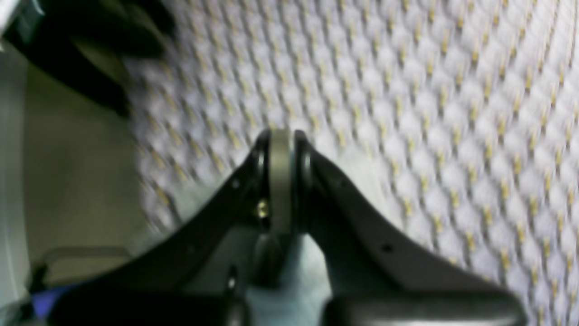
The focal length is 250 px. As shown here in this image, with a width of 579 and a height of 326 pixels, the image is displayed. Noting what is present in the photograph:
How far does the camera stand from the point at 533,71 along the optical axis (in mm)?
212

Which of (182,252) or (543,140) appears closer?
(182,252)

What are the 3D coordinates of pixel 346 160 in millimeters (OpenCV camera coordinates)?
(50, -3, 221)

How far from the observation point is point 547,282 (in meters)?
0.19

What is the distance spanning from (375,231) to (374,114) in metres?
0.18

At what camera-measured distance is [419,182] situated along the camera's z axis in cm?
21.2

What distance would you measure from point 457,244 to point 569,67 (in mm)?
182

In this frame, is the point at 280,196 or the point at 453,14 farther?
the point at 453,14

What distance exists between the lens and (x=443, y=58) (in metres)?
0.22

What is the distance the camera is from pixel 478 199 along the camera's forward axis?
205mm

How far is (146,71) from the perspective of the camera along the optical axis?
254mm

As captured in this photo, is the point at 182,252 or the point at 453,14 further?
the point at 453,14

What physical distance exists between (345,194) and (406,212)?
16.0 centimetres

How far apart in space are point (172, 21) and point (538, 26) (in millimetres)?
348

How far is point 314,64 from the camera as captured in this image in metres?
0.24

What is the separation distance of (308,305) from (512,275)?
0.17 meters

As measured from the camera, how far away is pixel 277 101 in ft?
0.78

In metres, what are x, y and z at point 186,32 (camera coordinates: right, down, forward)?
(-0.108, -0.136, 0.256)

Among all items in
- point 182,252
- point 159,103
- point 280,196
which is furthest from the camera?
point 159,103

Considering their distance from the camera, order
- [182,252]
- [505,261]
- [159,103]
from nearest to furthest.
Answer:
[182,252] → [505,261] → [159,103]

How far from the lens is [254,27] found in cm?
25.0

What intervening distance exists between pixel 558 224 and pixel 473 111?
113 mm

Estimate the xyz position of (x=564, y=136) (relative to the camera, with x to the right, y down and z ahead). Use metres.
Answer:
(0.229, -0.022, 0.203)
